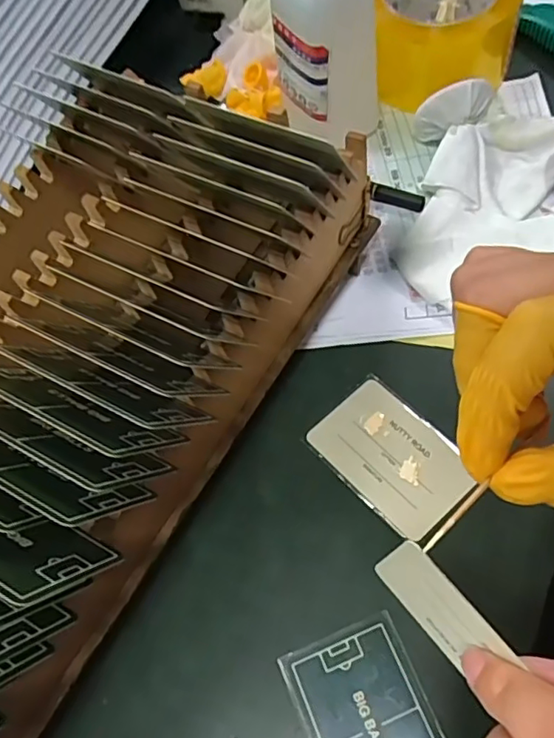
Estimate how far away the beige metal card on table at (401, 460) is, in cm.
30.8
